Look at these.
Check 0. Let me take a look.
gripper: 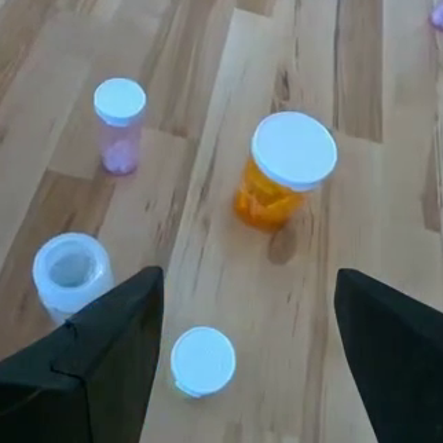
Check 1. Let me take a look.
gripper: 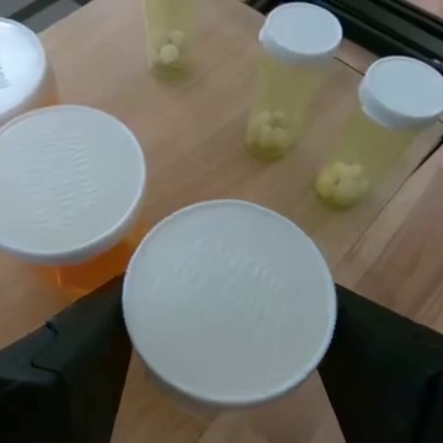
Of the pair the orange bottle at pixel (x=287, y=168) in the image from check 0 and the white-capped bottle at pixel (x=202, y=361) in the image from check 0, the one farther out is the orange bottle.
